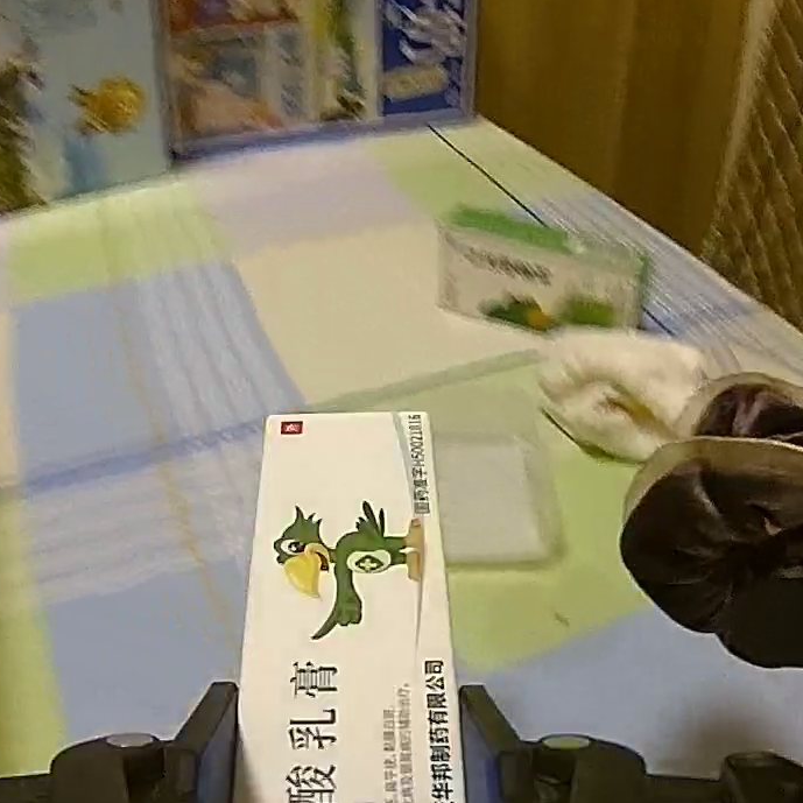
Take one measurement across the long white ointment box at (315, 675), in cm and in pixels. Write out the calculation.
Physical size ≈ 3.7 cm
Edges: (240, 675), (453, 675)
Apparent size = 453 - 240 = 213 px
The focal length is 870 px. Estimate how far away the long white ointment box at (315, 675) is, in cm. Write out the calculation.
Distance = focal length × physical size / apparent size = 870 × 3.7 / 213 = 15.1 cm
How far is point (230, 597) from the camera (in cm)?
34.4
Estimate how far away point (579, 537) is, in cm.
36.6
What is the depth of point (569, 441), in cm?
41.6
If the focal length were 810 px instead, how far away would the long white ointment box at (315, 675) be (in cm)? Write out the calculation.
Distance = focal length × physical size / apparent size = 810 × 3.7 / 213 = 14.1 cm
